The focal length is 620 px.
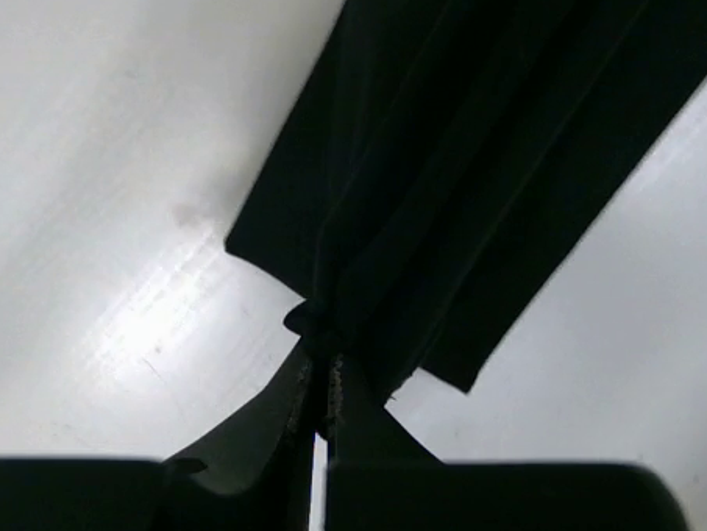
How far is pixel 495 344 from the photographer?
315 millimetres

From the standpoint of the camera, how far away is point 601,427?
0.332 metres

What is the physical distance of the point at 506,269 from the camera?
30.2cm

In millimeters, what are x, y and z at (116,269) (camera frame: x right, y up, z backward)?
(-112, -2, -289)

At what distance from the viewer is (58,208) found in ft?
0.922

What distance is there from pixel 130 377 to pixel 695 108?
1.010 ft

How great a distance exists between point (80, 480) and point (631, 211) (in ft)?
1.046

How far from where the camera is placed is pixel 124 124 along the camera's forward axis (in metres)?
0.277

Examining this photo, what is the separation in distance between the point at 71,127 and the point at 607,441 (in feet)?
1.037

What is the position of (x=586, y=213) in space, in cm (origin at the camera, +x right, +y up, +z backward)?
(11.5, 2.6, -30.4)

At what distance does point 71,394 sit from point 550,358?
0.800ft

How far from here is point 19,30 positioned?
0.870 feet

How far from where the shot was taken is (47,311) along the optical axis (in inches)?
11.41

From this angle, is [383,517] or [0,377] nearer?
[383,517]

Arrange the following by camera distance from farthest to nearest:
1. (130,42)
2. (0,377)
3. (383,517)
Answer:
(0,377)
(130,42)
(383,517)

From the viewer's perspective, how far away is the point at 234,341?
0.990 ft

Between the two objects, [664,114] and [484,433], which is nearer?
[664,114]

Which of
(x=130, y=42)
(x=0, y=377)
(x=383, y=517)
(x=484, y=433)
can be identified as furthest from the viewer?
(x=484, y=433)

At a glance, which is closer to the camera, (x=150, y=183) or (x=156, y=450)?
(x=150, y=183)

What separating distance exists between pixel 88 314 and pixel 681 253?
0.299m

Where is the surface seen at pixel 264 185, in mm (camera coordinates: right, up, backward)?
(-41, 37, -286)

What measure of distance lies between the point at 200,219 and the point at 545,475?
0.887ft

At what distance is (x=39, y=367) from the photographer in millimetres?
294
